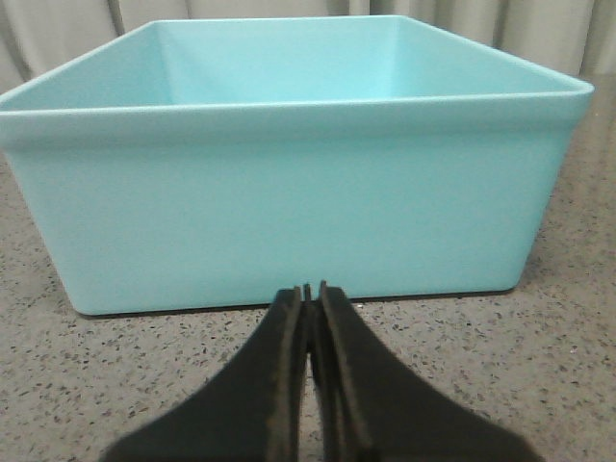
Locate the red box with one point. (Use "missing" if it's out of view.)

missing

